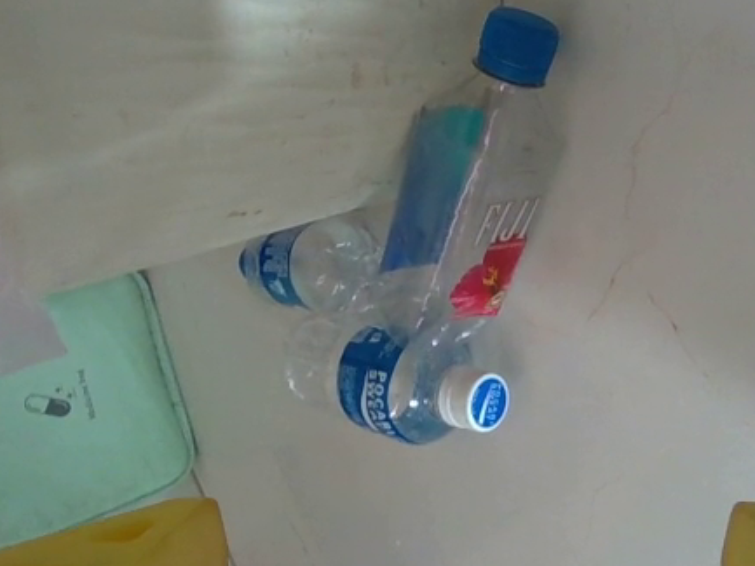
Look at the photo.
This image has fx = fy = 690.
Starting at the middle of the photo, does the path to the blue cap seen at (516, 37) head away from or towards the right border?
Towards.
To group a napkin with the blue cap seen at (516, 37), which side of the photo, left or right, should it be placed on?
Right.
